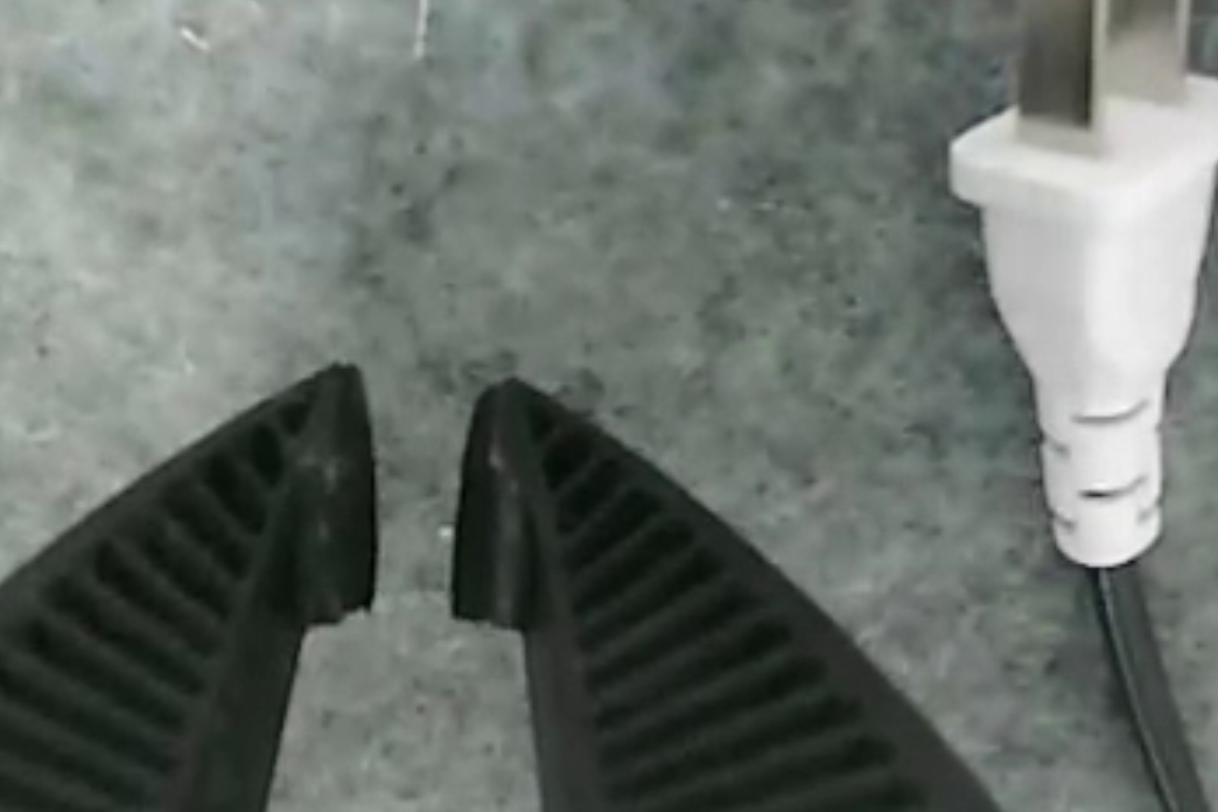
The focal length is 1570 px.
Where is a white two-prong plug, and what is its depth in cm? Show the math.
Position in the image: (1086, 180)
Edge pixels: (968, 201), (1200, 253)
Size in the image = √((1200 - 968)² + (253 - 201)²) = 238 px
Actual size ≈ 1.9 cm
Depth = focal length × actual size / size in the image = 1570 × 1.9 / 238 = 12.5 cm
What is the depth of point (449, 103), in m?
0.13
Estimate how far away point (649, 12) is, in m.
0.13
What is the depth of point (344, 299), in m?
0.13
